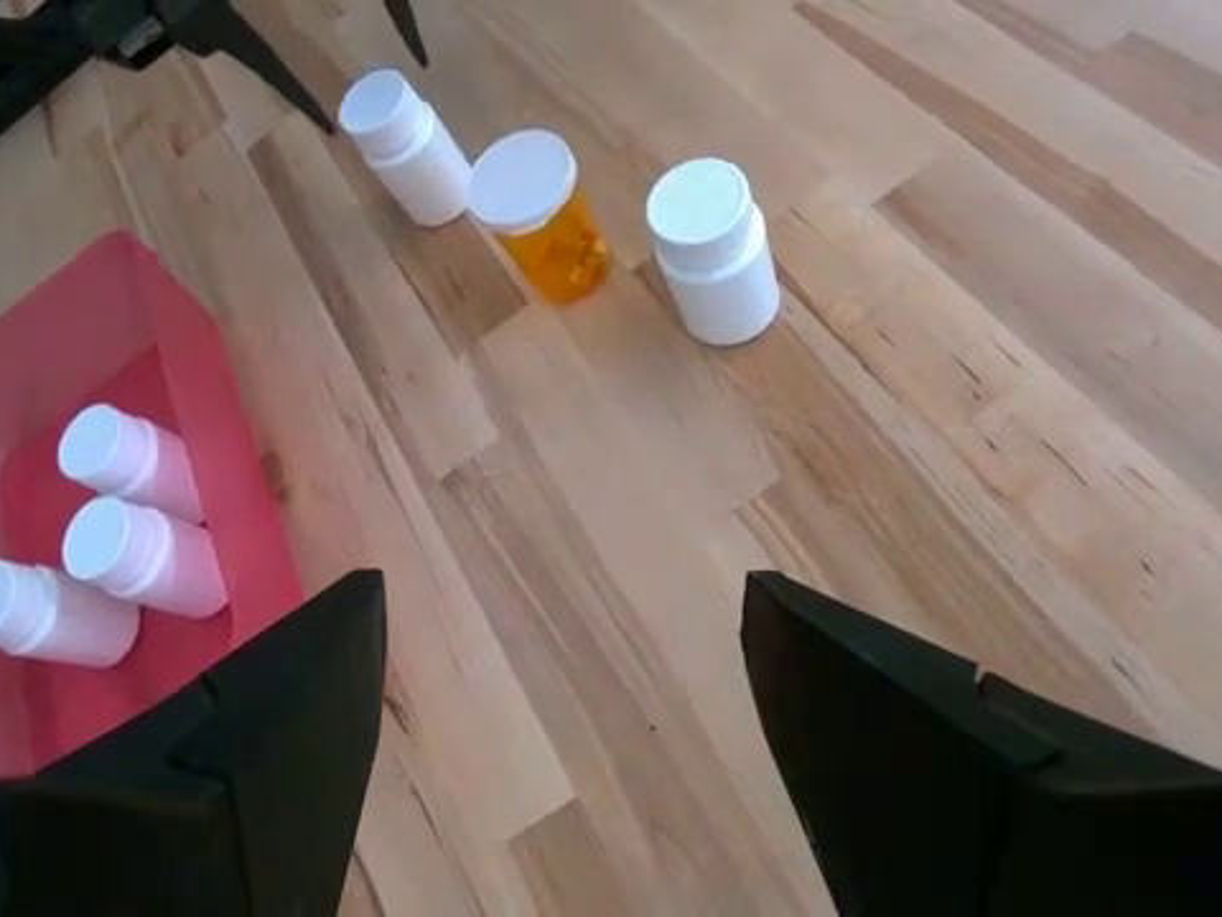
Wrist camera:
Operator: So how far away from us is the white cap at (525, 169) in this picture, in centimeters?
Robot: 32.6 centimeters
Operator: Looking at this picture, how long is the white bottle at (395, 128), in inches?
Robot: 3.0 inches
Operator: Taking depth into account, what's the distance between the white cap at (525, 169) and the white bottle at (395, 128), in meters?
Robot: 0.077 meters
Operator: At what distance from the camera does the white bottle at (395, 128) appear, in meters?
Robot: 0.367 meters
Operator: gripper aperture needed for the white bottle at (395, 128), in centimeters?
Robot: 3.8 centimeters
